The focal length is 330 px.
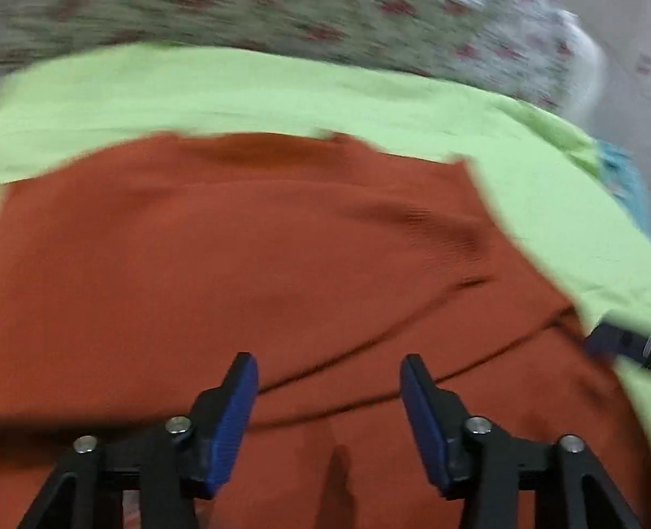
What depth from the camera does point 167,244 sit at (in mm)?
202

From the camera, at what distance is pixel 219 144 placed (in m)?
0.27

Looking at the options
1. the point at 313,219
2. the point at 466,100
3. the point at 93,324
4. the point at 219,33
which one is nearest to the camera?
the point at 93,324

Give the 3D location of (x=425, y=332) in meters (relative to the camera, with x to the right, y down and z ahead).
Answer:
(0.069, 0.046, 0.219)

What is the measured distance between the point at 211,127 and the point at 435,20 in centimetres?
39.3

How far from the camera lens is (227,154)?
268mm

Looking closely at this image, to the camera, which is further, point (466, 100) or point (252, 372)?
point (466, 100)

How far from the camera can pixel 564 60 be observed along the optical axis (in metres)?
0.55

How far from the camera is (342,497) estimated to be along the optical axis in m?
0.14

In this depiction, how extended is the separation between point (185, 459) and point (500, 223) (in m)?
0.36

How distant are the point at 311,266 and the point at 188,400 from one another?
0.12 metres

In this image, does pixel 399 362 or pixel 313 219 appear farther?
pixel 313 219

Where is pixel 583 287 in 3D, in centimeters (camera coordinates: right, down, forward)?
(29.1, 2.4, 29.3)

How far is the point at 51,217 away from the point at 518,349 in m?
0.37

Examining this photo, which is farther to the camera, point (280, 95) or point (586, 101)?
point (586, 101)

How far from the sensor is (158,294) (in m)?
0.18

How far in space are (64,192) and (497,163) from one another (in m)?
0.51

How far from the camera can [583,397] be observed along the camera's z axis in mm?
191

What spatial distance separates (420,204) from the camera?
0.30 meters

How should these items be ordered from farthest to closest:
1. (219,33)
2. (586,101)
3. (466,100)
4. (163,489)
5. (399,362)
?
(586,101) → (466,100) → (219,33) → (399,362) → (163,489)

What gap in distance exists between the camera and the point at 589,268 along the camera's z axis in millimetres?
319

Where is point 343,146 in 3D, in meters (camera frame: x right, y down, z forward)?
(0.018, -0.119, 0.320)

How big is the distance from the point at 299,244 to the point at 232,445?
168mm
